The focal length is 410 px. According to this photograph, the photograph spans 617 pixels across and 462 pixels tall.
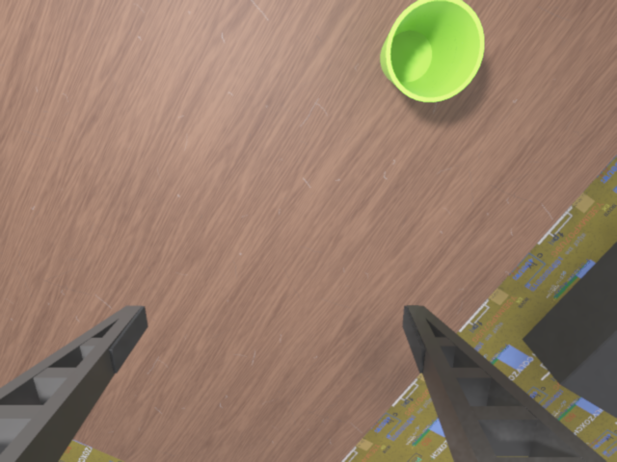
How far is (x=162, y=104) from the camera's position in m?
0.395

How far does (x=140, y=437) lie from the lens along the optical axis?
54.1cm

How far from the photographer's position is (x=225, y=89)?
39.1cm

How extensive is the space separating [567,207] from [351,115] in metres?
0.251

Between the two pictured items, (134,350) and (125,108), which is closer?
(125,108)

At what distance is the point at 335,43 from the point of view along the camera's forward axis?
1.240ft

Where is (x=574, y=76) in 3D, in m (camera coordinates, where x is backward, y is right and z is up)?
(-0.389, 0.253, 0.147)

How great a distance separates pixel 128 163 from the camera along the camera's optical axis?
415 millimetres

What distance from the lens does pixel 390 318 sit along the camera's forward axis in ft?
1.576

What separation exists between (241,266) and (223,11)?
253 mm

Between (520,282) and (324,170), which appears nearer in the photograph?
(324,170)

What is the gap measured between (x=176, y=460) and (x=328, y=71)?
20.92 inches

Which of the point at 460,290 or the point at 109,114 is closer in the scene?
the point at 109,114

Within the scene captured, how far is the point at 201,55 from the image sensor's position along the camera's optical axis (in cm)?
38.0

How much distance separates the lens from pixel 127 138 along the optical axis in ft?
1.332

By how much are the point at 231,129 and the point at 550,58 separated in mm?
310

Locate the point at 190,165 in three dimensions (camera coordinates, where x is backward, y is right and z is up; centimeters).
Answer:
(-41.6, -12.0, 6.7)

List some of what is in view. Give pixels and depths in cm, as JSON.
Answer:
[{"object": "cup", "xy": [433, 49], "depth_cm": 37.3}]
